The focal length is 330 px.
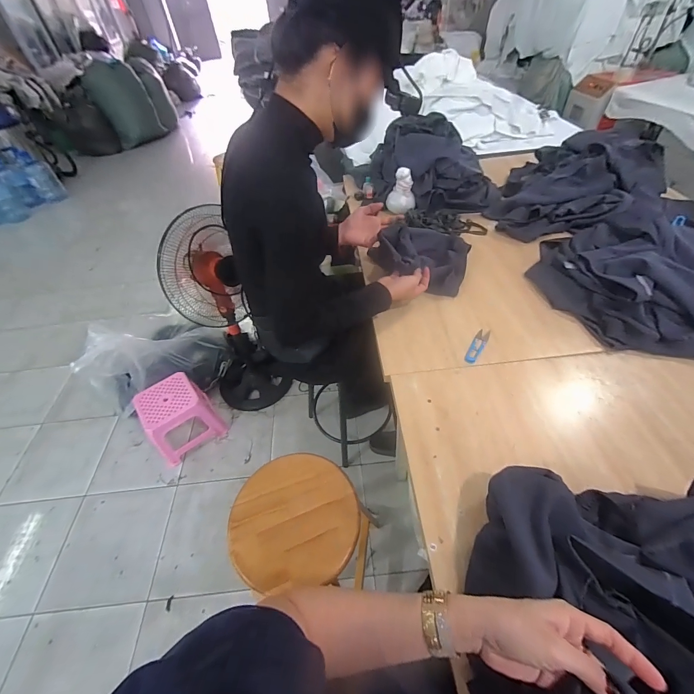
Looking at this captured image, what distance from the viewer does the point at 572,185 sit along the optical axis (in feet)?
3.604

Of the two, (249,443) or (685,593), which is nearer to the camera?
(685,593)

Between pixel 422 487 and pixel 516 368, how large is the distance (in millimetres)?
356

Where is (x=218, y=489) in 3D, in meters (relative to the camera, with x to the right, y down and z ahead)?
(-0.525, 0.582, 1.344)

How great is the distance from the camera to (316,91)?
0.594 m

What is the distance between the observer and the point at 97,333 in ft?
4.527

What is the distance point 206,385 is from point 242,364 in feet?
0.659

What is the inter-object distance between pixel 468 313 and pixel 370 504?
85.0 centimetres

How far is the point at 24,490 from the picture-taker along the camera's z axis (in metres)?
1.382

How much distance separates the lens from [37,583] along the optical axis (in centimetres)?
115.0

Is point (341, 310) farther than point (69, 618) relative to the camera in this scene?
No

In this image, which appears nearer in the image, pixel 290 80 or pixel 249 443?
pixel 290 80

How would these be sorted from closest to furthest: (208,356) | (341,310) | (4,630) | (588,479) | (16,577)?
(588,479)
(341,310)
(4,630)
(16,577)
(208,356)

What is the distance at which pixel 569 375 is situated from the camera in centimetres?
71.6

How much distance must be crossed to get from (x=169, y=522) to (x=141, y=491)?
20.4cm

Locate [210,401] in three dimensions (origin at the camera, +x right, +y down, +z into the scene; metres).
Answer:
(-0.678, 0.268, 1.632)

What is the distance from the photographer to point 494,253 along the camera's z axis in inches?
41.04

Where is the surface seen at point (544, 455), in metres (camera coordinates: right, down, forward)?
(0.367, 0.201, 0.613)

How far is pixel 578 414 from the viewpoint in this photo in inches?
25.52

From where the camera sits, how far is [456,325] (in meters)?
0.835

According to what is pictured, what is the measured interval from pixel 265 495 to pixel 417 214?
102.1cm

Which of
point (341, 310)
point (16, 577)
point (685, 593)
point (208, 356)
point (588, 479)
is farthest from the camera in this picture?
point (208, 356)

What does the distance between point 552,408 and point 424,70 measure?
177.1cm
